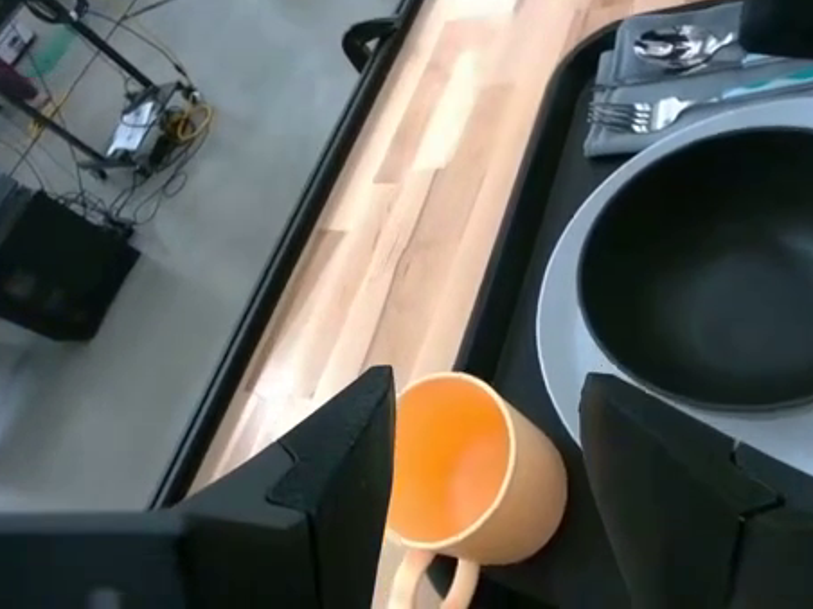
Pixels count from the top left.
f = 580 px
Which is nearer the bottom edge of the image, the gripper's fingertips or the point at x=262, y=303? the gripper's fingertips
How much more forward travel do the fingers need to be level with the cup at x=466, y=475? 19.5 centimetres
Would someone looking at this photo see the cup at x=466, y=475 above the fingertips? no
